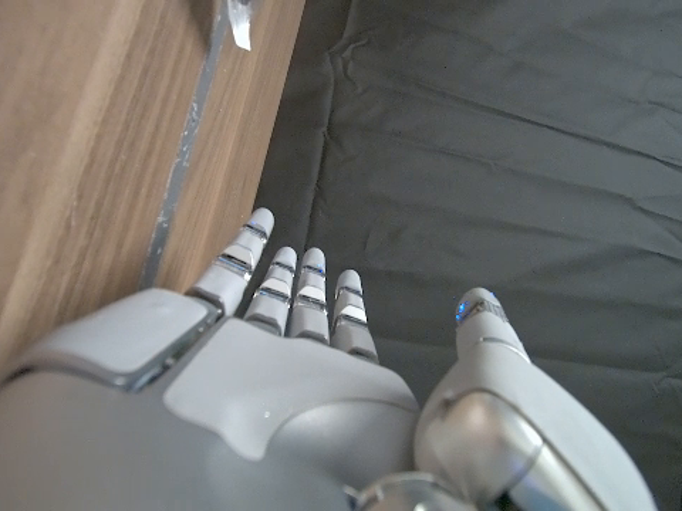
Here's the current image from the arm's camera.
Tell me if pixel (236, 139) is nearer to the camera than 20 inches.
yes
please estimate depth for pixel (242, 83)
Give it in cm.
about 27.5 centimeters
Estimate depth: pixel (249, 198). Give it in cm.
about 40.9 centimeters
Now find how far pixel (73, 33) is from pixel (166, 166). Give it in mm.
about 80 millimeters
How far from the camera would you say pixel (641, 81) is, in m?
about 0.594 meters
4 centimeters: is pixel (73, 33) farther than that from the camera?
yes
